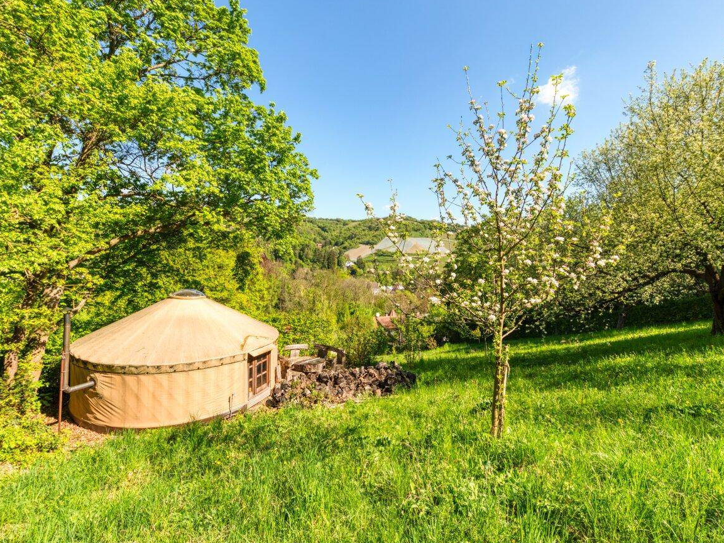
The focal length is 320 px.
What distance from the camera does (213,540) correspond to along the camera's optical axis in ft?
10.6

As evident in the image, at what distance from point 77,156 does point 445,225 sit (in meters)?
12.6

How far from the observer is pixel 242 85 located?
13473 mm

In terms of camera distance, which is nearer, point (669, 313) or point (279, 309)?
point (669, 313)

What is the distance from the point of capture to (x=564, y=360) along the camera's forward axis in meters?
12.2

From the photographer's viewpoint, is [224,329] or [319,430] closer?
[319,430]

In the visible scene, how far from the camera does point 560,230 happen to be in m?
4.82

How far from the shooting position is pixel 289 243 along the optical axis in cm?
1424

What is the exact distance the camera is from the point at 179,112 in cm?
1047

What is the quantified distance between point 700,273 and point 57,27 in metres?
21.1

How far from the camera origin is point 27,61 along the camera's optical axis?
7762mm

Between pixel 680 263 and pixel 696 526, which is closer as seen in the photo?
pixel 696 526

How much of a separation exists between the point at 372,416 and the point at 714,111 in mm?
14212

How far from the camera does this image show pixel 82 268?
36.7 feet

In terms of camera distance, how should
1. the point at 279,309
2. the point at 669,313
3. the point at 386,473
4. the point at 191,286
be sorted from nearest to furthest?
1. the point at 386,473
2. the point at 191,286
3. the point at 669,313
4. the point at 279,309

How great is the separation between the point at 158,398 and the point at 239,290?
11309 mm

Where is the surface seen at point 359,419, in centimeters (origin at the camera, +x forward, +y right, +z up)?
(740, -9, -331)

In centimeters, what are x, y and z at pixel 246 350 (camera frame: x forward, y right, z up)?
(1226, -443, -295)

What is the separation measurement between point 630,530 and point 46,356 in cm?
1619

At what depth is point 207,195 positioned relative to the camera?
12245mm

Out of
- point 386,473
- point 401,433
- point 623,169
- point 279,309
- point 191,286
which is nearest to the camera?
point 386,473

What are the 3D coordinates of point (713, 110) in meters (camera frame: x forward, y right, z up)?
(10.63, 11.27, 5.23)

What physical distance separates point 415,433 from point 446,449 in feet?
3.16
